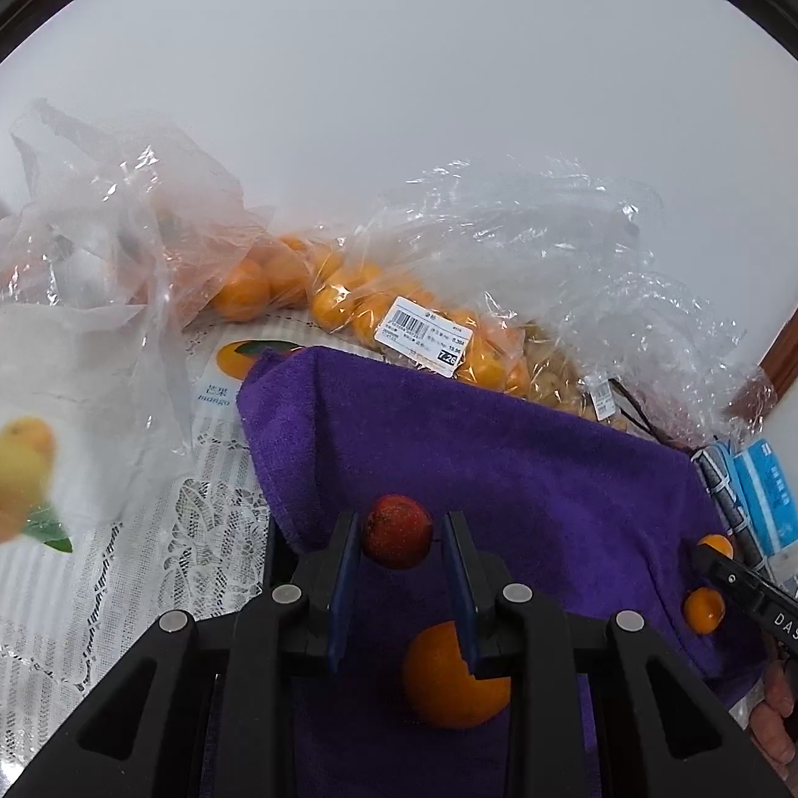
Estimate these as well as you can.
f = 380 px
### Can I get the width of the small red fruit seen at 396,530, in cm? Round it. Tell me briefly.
2 centimetres wide.

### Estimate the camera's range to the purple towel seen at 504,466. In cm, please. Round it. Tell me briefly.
21 centimetres, roughly.

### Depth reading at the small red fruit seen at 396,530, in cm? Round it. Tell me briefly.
Roughly 11 centimetres from the viewpoint.

